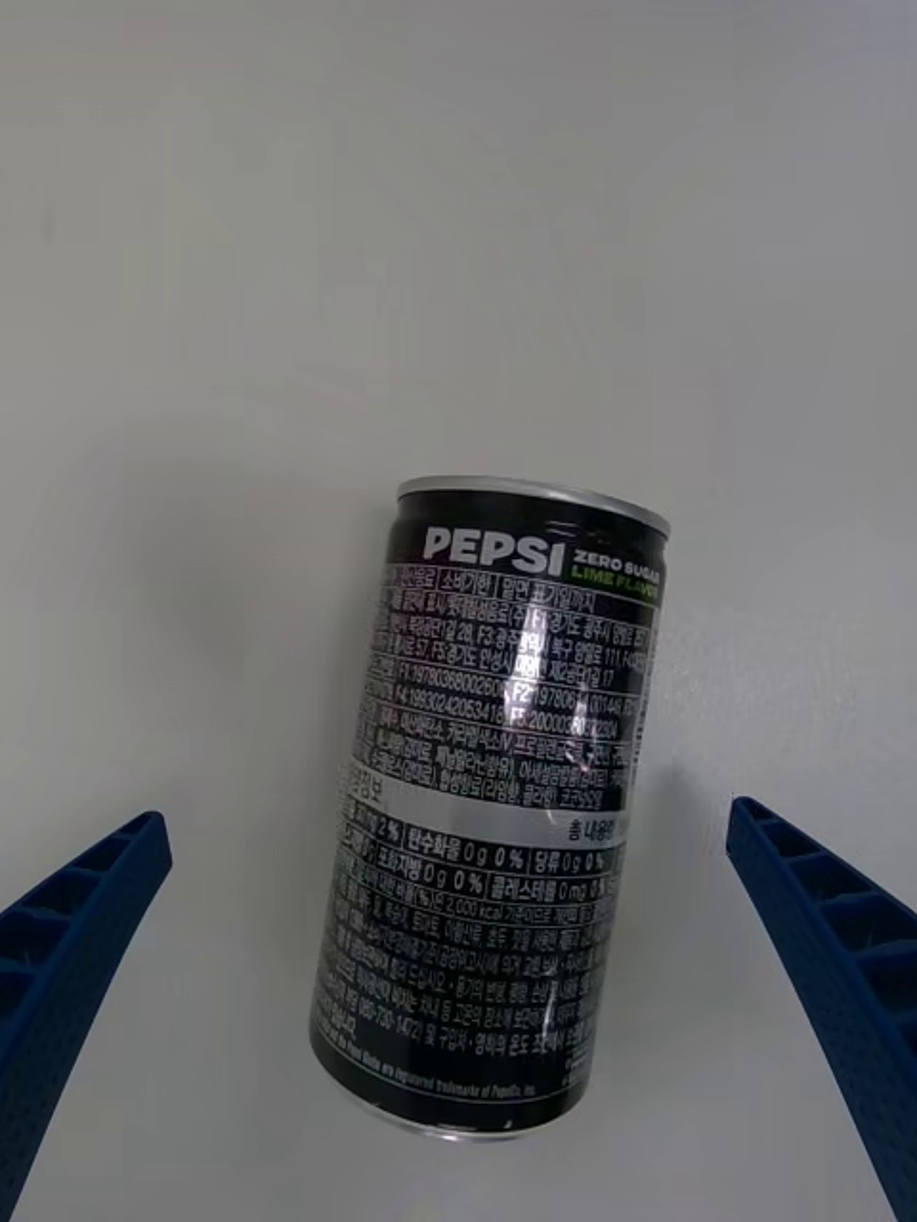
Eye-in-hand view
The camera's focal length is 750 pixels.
Across, is the small dark can at [495, 804] bigger than 30 mm? Reply YES or NO. -> YES.
longest dimension the small dark can at [495, 804]
[mm] Reply in plain English. -> I make the small dark can at [495, 804] about 103 mm.
